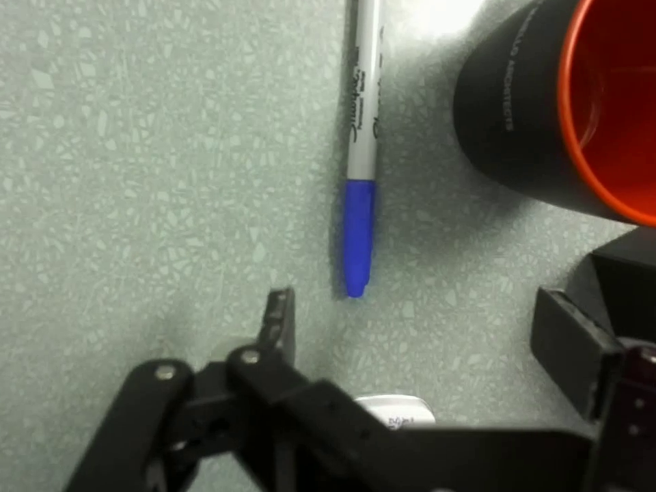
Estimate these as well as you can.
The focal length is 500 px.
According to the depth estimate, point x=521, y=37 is 167 mm from the camera.
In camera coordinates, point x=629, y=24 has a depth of 193 mm.
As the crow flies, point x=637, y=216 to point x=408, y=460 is 119 mm.
